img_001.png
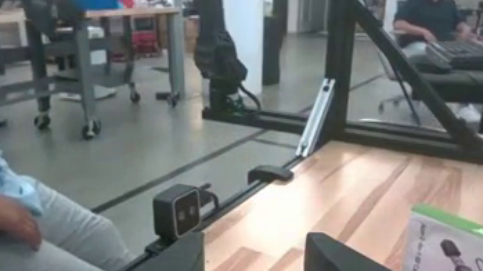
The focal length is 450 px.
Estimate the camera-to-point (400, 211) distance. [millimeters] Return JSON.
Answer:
{"result_mm": 550}
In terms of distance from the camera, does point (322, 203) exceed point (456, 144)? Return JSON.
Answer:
{"result": false}
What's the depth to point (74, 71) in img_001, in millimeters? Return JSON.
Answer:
{"result_mm": 3606}
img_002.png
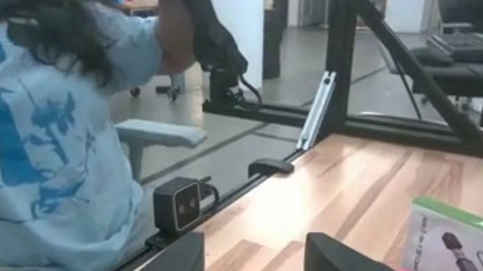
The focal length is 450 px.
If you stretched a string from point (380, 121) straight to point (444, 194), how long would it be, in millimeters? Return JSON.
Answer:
{"result_mm": 261}
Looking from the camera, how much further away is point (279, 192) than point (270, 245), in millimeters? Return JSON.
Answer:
{"result_mm": 119}
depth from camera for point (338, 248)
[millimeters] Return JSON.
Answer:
{"result_mm": 94}
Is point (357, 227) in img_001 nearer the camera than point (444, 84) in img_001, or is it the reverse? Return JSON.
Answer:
{"result": "point (357, 227) in img_001"}
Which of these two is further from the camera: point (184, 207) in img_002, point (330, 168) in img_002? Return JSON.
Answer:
{"result": "point (330, 168) in img_002"}
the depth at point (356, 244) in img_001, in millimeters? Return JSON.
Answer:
{"result_mm": 471}
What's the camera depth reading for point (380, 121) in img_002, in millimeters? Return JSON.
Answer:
{"result_mm": 817}
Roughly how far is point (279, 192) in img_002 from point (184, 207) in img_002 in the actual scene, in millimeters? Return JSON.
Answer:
{"result_mm": 153}
